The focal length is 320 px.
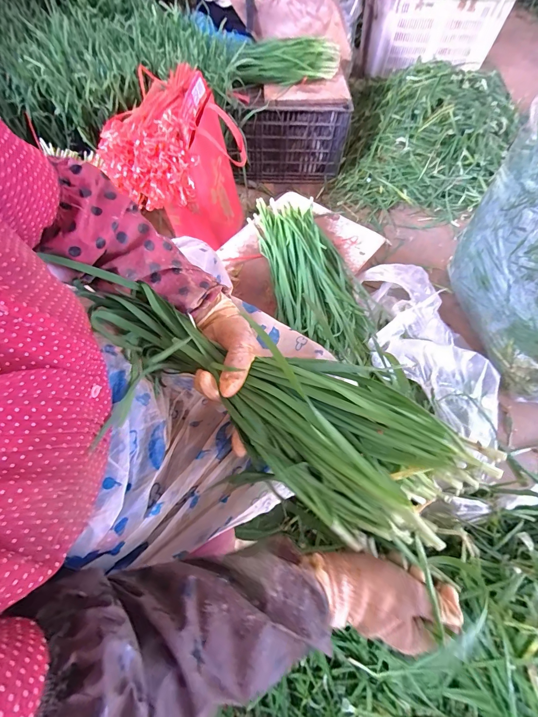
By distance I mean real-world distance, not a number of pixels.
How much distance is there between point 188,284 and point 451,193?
1.253m

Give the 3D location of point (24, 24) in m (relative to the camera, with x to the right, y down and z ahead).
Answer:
(-0.671, -0.917, 0.885)

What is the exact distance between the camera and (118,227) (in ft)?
1.105

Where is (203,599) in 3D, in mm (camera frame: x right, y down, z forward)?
(-52, 190, 254)

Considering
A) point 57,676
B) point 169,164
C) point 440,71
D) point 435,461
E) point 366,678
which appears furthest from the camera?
point 440,71

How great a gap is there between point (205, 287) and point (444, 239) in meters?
1.095

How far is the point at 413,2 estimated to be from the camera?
1.334 metres

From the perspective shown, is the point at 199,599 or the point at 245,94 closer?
the point at 199,599

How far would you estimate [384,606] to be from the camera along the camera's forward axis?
0.916ft

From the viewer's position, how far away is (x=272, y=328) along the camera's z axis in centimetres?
56.9

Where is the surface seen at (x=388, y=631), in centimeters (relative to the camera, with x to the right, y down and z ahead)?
(10.2, 23.4, 27.7)

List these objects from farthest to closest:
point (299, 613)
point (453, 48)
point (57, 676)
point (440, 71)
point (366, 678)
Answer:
1. point (453, 48)
2. point (440, 71)
3. point (366, 678)
4. point (299, 613)
5. point (57, 676)

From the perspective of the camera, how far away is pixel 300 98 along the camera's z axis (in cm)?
106.5

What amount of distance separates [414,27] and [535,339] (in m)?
1.466

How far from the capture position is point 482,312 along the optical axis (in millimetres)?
866

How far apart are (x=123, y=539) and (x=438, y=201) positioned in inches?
55.16

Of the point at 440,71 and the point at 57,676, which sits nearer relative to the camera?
the point at 57,676

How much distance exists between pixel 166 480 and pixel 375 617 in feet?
0.756

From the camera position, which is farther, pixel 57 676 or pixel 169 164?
pixel 169 164

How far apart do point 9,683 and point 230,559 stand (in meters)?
0.161

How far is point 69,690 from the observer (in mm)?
188

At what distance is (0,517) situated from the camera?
180 millimetres

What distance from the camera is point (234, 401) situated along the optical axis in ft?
1.098
